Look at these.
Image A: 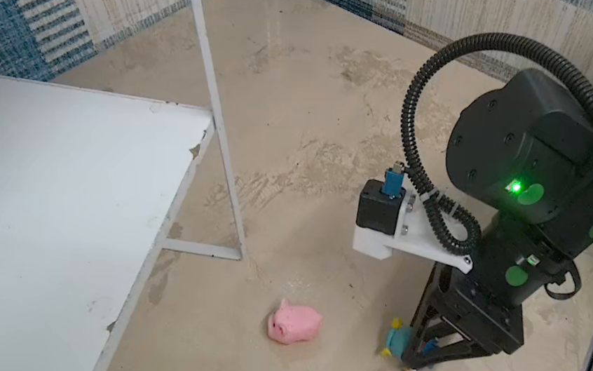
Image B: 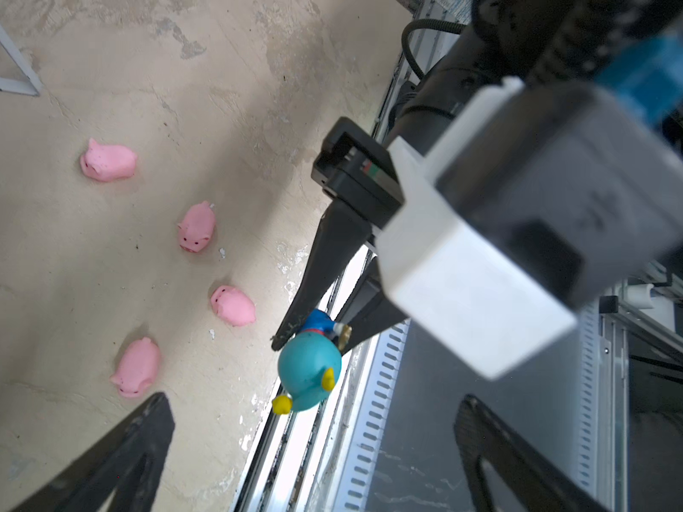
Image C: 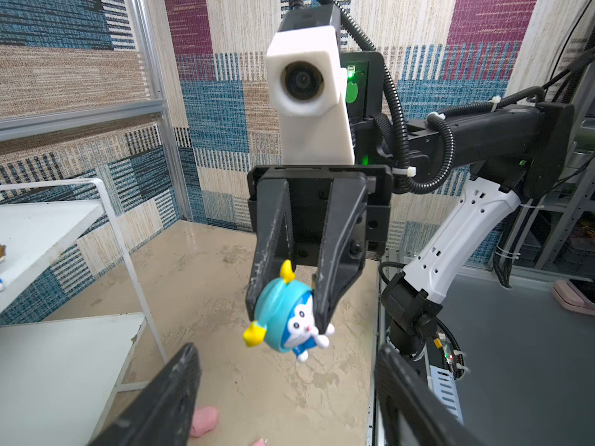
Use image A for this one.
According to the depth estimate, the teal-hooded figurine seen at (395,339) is 39.2 centimetres from the camera.
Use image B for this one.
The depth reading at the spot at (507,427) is 8.6 centimetres.
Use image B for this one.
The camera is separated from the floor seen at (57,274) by 24.2 centimetres.
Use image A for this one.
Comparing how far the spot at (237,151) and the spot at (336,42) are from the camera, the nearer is the spot at (237,151).
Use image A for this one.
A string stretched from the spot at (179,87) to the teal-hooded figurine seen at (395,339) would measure 44.2 centimetres.
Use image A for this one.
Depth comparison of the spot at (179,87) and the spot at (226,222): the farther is the spot at (179,87).
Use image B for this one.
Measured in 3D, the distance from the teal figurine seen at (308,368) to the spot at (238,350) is 20.9 centimetres.
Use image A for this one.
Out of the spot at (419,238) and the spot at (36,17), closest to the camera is the spot at (419,238).
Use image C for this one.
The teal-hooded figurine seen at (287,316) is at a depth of 10.0 centimetres.
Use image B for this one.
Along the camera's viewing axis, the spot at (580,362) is 52.5 centimetres out.
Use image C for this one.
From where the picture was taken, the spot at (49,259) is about 20.6 centimetres away.
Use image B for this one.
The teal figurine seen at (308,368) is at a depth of 12.1 centimetres.
